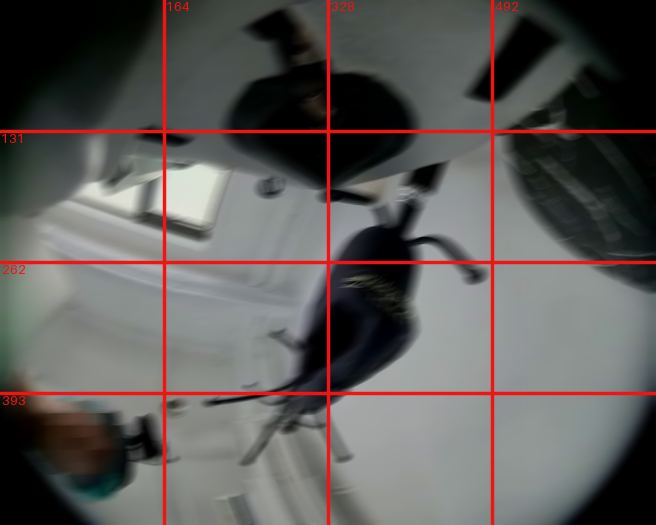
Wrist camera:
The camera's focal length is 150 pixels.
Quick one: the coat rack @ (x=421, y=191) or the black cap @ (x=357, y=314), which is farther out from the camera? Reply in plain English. The coat rack is more distant.
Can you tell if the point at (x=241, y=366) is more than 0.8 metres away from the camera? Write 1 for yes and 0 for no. 1
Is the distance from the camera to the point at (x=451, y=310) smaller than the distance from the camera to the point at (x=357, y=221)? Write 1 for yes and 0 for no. 1
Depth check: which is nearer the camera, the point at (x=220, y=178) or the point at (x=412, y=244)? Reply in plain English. Looks like the point at (x=412, y=244).
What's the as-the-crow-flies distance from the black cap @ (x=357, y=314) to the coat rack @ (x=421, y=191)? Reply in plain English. Roughly 0.2 metres.
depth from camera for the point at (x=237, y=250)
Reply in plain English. About 1.5 metres from the camera.
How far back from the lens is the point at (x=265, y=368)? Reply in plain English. Around 1.5 metres.
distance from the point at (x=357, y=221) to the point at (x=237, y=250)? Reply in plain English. About 1.2 metres, straight-line.
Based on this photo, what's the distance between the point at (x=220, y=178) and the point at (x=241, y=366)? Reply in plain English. Roughly 2.1 metres.
